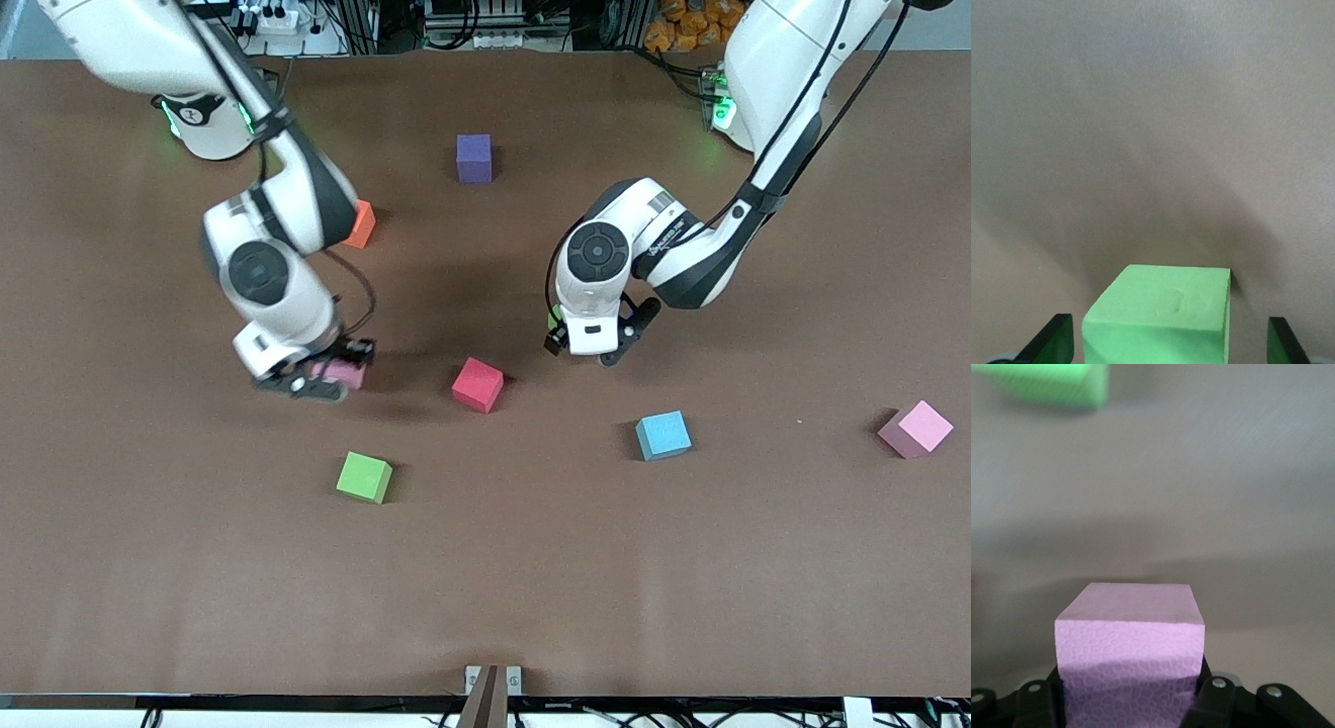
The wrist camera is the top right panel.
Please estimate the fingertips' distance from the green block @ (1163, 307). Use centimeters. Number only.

3.3

